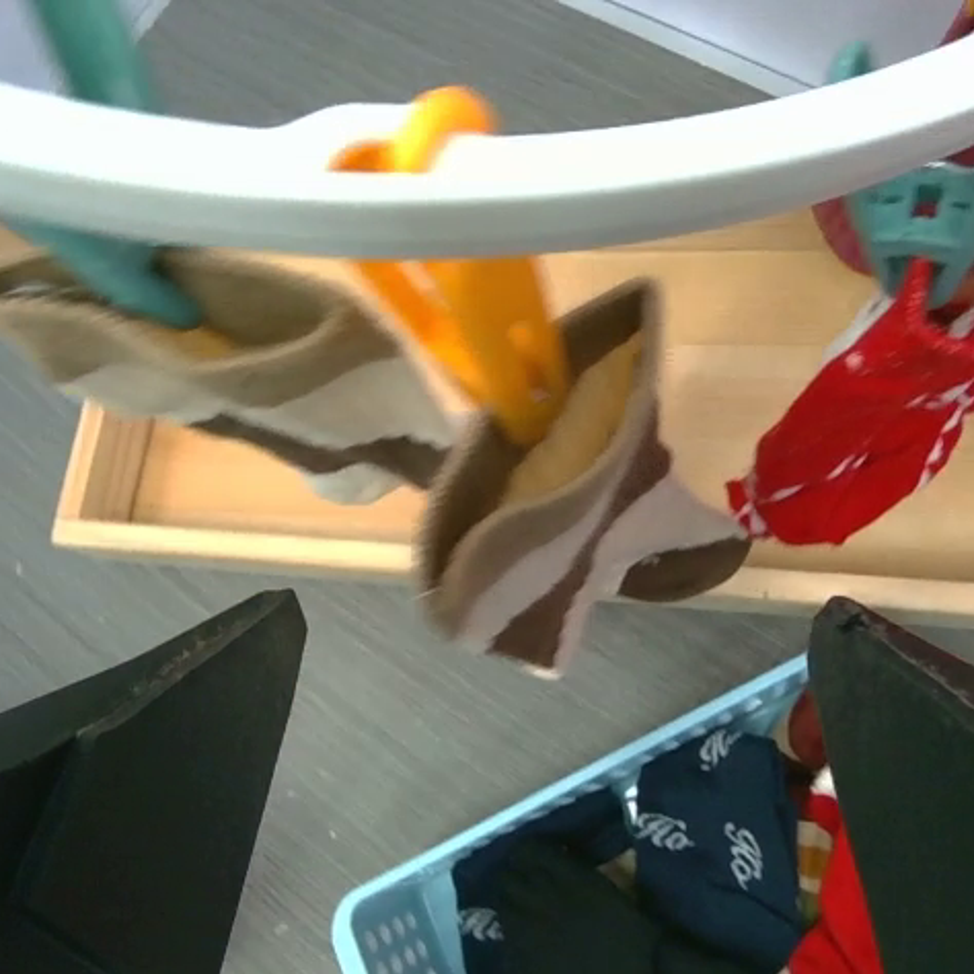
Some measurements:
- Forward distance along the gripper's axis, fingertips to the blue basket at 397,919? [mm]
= 44
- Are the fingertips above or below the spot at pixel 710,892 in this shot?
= above
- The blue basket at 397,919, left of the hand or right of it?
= left
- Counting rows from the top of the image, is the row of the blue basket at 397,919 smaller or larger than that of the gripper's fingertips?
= larger
